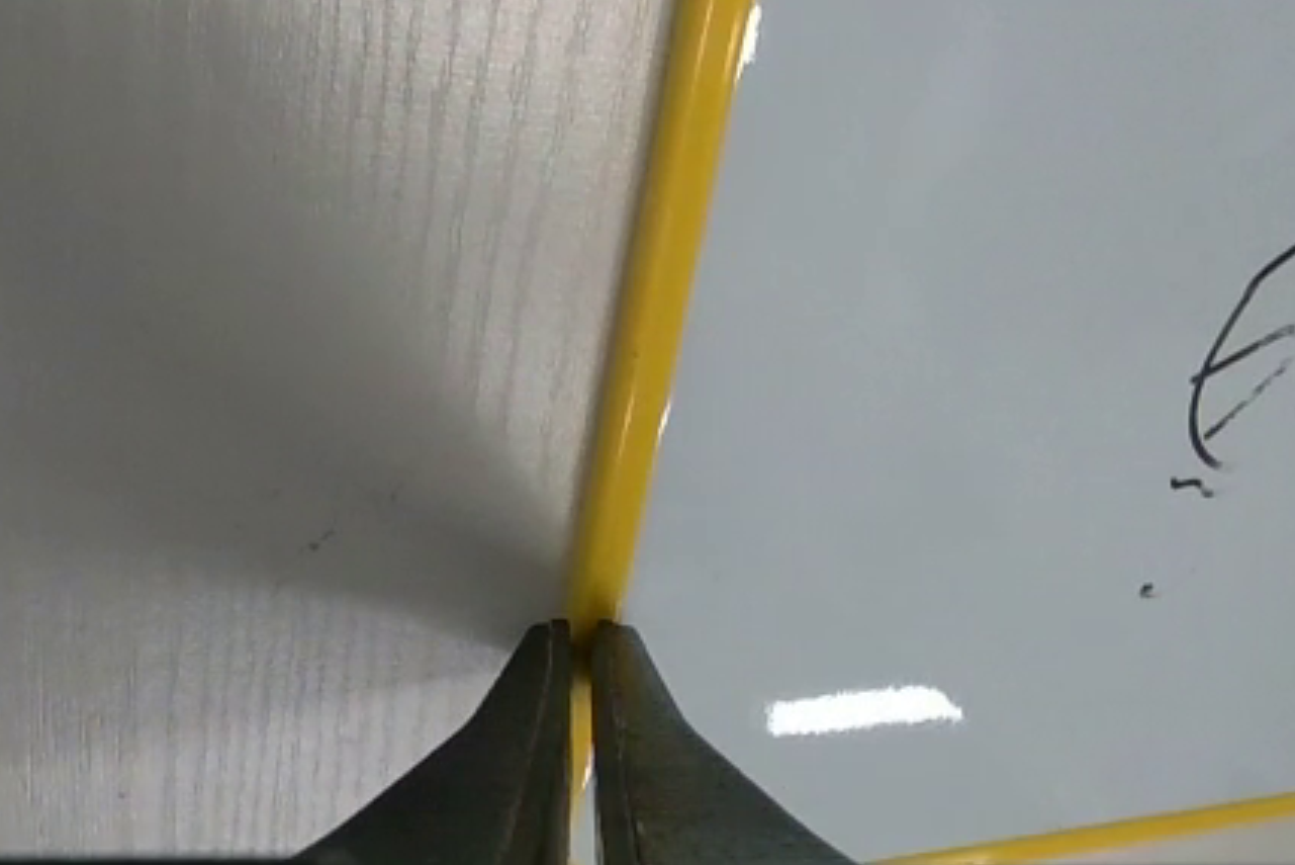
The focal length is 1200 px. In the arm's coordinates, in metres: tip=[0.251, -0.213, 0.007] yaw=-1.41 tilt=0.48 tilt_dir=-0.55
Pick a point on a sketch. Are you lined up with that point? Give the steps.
Sketch: at (1269, 359)
Where the gripper would land: (533, 668)
Offset right in the image ≈ 0.098 m
Offset up in the image ≈ 0.034 m
Image right, in the arm's axes = (cos(yaw), sin(yaw)) = (cos(-1.41), sin(-1.41)) = (0.160, -0.987)
Image up, in the arm's axes = (-sin(yaw), cos(yaw)) = (0.987, 0.160)
Move = offset right × image right + offset up × image up = 0.098 × (0.160, -0.987) + 0.034 × (0.987, 0.160) = (0.049, -0.091) m
Goal = tip + move = (0.251, -0.213) + (0.049, -0.091) = (0.300, -0.304) m
Length of the move = √(0.049² + (-0.091)²) = 0.103 m
Lined up (within 0.02 m)? 0.103 ≥ 0.02, so no
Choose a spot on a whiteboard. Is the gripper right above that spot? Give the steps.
Whiteboard: at (1114, 426)
Where the gripper would land: (533, 668)
Offset right in the image ≈ 0.075 m
Offset up in the image ≈ 0.026 m
Image right, in the arm's axes = (cos(yaw), sin(yaw)) = (cos(-1.41), sin(-1.41)) = (0.160, -0.987)
Image up, in the arm's axes = (-sin(yaw), cos(yaw)) = (0.987, 0.160)
Move = offset right × image right + offset up × image up = 0.075 × (0.160, -0.987) + 0.026 × (0.987, 0.160) = (0.038, -0.070) m
Goal = tip + move = (0.251, -0.213) + (0.038, -0.070) = (0.289, -0.283) m
Length of the move = √(0.038² + (-0.070)²) = 0.080 m
Lined up (within 0.02 m)? 0.080 ≥ 0.02, so no
